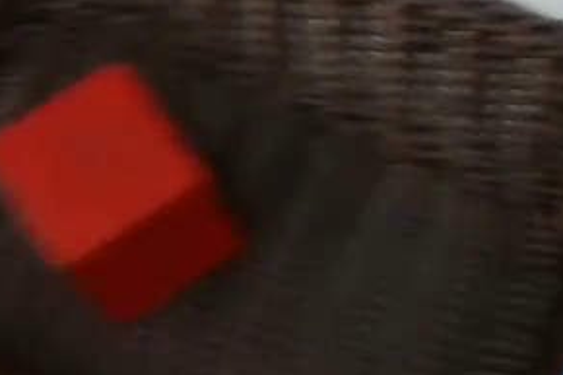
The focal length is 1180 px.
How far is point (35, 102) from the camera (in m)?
0.42
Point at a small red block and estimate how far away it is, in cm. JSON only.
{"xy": [96, 173], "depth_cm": 34.2}
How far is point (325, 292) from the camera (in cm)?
38.3
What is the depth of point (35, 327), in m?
0.38
